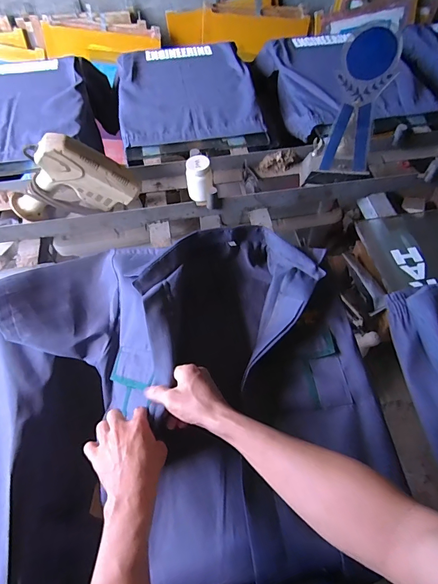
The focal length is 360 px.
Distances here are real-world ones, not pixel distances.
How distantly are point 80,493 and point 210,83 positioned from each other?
120.8cm

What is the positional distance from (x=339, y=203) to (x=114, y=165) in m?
1.15

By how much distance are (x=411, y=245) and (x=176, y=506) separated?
70.0cm

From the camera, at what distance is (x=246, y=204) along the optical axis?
855 mm

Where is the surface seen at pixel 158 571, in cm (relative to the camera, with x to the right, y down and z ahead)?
(-8.1, 37.5, 47.8)

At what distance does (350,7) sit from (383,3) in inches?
6.02

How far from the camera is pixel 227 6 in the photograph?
1.81m

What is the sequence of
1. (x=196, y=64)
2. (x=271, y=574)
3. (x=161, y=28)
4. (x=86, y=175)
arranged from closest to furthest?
(x=271, y=574), (x=86, y=175), (x=196, y=64), (x=161, y=28)

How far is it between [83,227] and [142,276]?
0.30 m

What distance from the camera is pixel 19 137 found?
1030 mm

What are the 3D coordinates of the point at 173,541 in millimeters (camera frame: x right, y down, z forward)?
(-64, 353, 502)

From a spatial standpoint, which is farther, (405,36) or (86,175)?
(405,36)

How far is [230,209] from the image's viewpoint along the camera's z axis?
857 mm

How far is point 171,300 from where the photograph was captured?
602mm

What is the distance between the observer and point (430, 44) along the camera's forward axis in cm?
125.2

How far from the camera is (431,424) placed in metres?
0.58

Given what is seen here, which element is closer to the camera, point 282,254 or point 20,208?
point 282,254

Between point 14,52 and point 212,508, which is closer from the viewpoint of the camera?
point 212,508

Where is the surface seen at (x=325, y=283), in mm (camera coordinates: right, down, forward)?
(207, -16, 691)

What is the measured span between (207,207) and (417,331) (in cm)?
51.4

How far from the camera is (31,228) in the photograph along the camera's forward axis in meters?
0.82

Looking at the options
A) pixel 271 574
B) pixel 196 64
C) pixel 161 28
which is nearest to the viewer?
pixel 271 574

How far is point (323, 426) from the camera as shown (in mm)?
574
